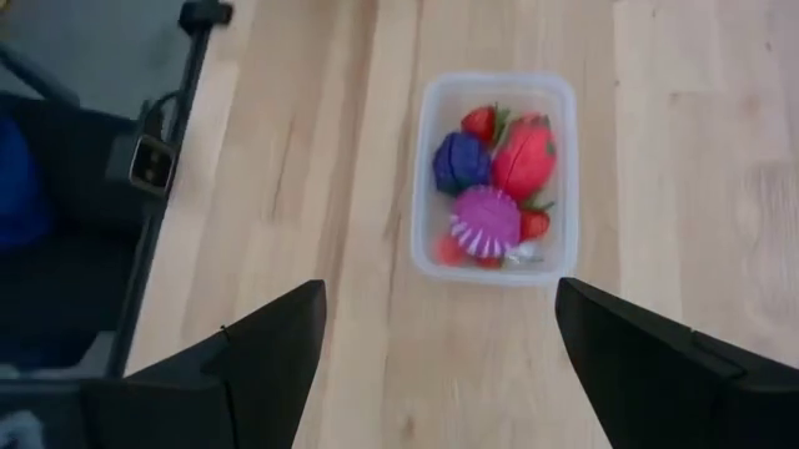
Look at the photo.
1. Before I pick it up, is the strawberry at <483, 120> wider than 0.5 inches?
yes
